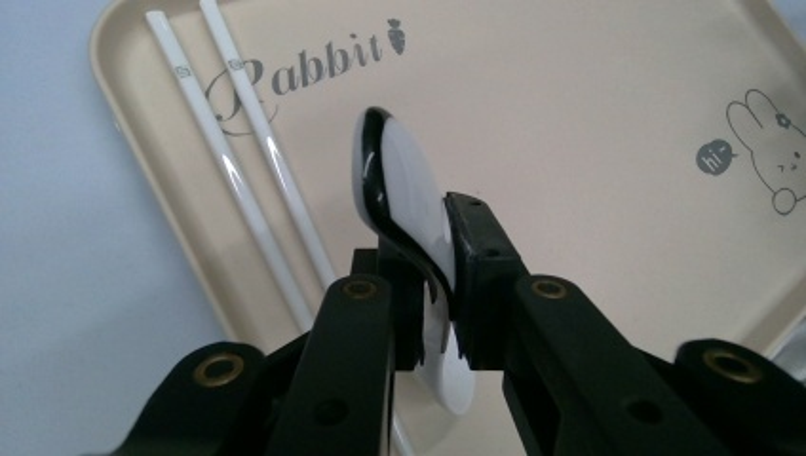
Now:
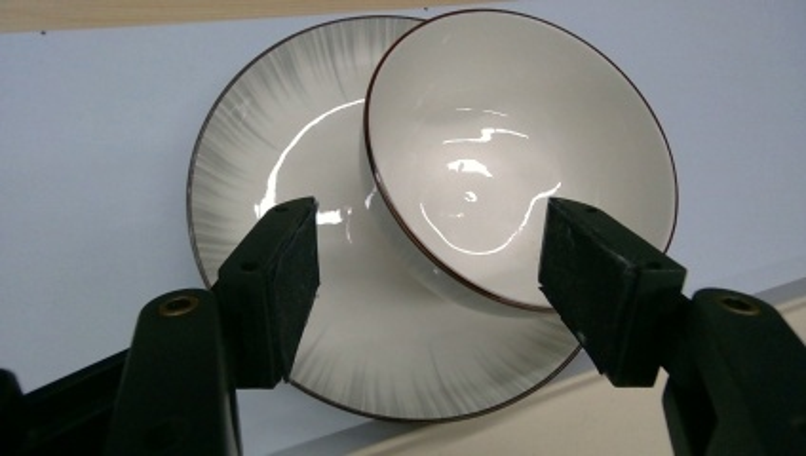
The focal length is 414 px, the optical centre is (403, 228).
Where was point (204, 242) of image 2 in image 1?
out of view
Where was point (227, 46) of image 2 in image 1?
out of view
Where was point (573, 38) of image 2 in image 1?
out of view
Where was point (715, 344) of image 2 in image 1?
on the gripper
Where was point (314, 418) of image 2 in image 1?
out of view
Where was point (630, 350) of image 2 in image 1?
on the gripper
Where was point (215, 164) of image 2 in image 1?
out of view
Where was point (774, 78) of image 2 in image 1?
out of view
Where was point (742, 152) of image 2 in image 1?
out of view
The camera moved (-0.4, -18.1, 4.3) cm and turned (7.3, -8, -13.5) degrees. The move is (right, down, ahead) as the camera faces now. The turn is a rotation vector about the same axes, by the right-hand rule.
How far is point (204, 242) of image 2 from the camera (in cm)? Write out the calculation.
Same point in image 1: out of view, so can't triangulate
Estimated depth ≈ 15.0 cm
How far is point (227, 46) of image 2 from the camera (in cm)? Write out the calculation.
Same point in image 1: out of view, so can't triangulate
Estimated depth ≈ 21.4 cm
